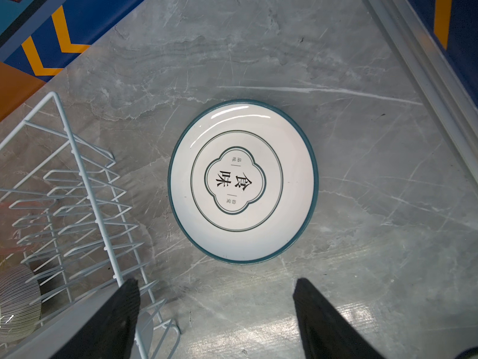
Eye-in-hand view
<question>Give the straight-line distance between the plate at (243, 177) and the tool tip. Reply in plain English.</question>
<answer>The distance from the fingertips to the plate at (243, 177) is 16.2 cm.</answer>
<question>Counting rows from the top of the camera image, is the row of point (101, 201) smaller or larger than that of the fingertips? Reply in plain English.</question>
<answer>The row number is smaller for point (101, 201).</answer>
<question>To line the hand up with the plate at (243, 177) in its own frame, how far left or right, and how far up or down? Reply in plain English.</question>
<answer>To line the gripper up with the plate at (243, 177) in its own frame, it should move 3.1 cm to the right and 2.7 cm down.</answer>
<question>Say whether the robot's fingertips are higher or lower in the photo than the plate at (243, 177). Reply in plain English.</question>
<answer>The robot's fingertips are lower in the photo.</answer>
